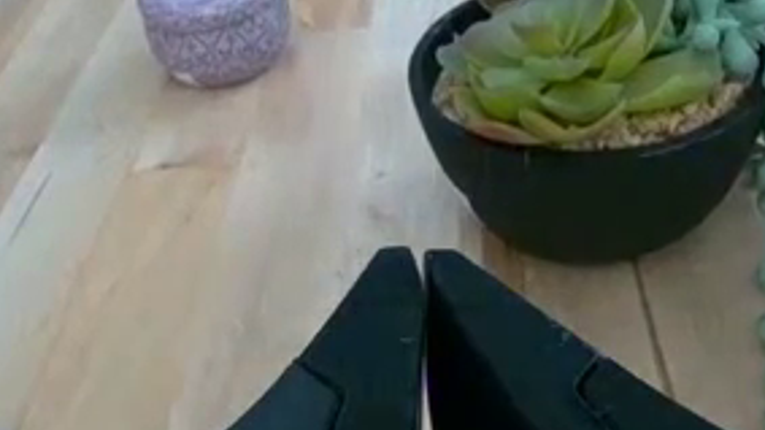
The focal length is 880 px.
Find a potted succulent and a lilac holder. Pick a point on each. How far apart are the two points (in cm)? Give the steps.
Potted succulent: at (617, 93), depth ≈ 21.7 cm
Lilac holder: at (214, 12), depth ≈ 35.0 cm
Difference across the image ≈ 12.7 cm
Depth difference = 35.0 − 21.7 = 13.3 cm
Total distance = √(difference across the image² + depth difference²) = √(12.7² + 13.3²) = 18.4 cm
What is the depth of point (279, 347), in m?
0.26
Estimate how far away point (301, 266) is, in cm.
28.3
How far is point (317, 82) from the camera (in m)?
0.37
